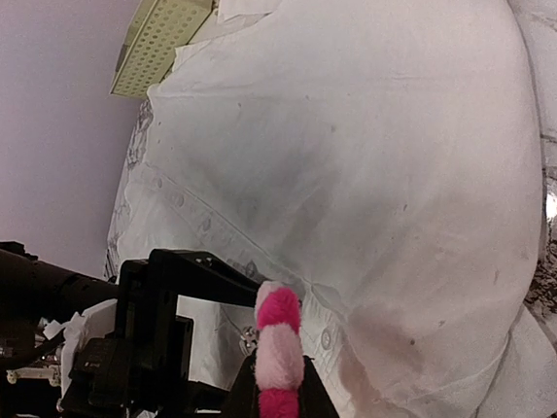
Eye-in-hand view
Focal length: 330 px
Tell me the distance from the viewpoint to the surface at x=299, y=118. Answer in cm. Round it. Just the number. 22
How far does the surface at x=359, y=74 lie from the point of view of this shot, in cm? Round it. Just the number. 18
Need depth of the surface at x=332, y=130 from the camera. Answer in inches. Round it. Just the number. 7
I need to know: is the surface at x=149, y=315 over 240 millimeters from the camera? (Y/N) N
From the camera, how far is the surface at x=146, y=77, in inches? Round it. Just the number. 21
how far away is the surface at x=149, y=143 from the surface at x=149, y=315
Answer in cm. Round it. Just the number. 41
